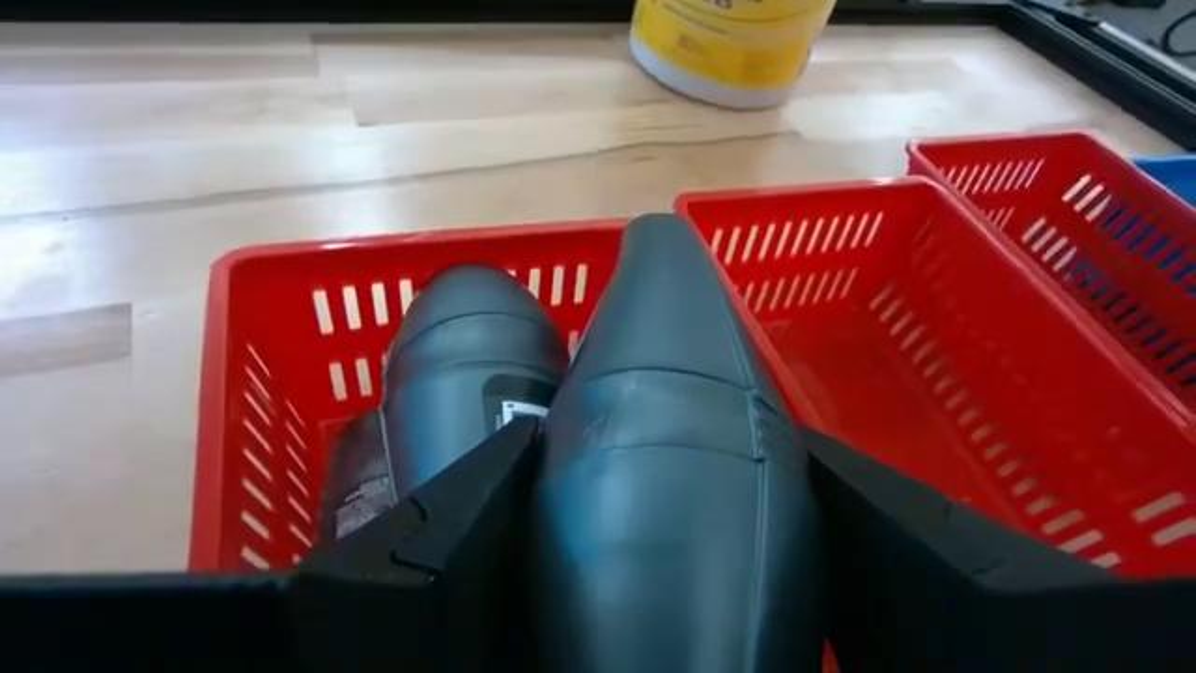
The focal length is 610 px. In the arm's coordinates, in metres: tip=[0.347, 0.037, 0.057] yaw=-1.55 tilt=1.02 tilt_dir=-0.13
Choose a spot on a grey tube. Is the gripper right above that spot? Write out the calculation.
Grey tube: at (666, 430)
Where the gripper would land: (658, 448)
Offset right in the picture ≈ -0.008 m
Offset up in the picture ≈ -0.012 m (as if seen from straight overhead; perspective puts the point's pixel above the landing spot)
Picture right, in the arm's axes = (cos(yaw), sin(yaw)) = (cos(-1.55), sin(-1.55)) = (0.021, -1.000)
Picture up, in the arm's axes = (-sin(yaw), cos(yaw)) = (1.000, 0.021)
Move = offset right × picture right + offset up × picture up = -0.008 × (0.021, -1.000) + (-0.012) × (1.000, 0.021) = (-0.012, 0.008) m
Goal = tip + move = (0.347, 0.037) + (-0.012, 0.008) = (0.335, 0.045) m
Distance to move = √((-0.012)² + 0.008²) = 0.014 m
Lined up (within 0.02 m)? 0.014 < 0.02, so yes
